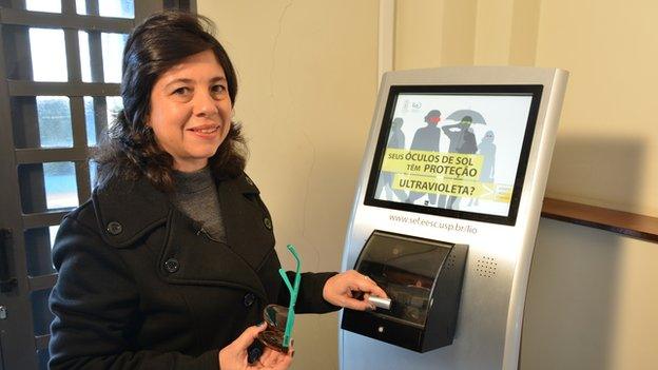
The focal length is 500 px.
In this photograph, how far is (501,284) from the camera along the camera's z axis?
112 cm

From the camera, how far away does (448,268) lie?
115 centimetres

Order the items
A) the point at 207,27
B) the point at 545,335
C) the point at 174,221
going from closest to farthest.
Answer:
the point at 174,221 < the point at 207,27 < the point at 545,335

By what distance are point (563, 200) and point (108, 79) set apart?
163 centimetres

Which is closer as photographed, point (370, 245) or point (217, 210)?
point (217, 210)

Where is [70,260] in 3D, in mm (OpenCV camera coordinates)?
(-450, 132, 863)

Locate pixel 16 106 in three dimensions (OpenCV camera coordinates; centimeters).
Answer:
(-97, -24, 154)

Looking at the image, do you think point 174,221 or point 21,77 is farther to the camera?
point 21,77

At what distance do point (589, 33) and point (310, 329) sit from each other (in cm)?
153

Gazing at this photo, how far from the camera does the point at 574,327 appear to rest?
5.38 feet

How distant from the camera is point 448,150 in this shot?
125 centimetres

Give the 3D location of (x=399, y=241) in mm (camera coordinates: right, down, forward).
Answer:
(178, 144, 1259)

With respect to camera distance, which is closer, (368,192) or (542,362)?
(368,192)

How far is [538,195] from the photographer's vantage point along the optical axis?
43.6 inches

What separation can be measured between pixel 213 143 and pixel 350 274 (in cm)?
47

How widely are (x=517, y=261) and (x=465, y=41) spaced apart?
111 centimetres

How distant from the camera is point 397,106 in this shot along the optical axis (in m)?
1.37

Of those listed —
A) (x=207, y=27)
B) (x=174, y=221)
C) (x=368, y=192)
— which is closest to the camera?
(x=174, y=221)

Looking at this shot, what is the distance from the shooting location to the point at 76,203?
170cm

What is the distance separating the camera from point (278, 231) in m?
1.95

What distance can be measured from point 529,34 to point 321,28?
77 centimetres

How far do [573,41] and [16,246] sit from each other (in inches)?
77.8

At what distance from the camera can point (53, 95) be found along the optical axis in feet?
5.17
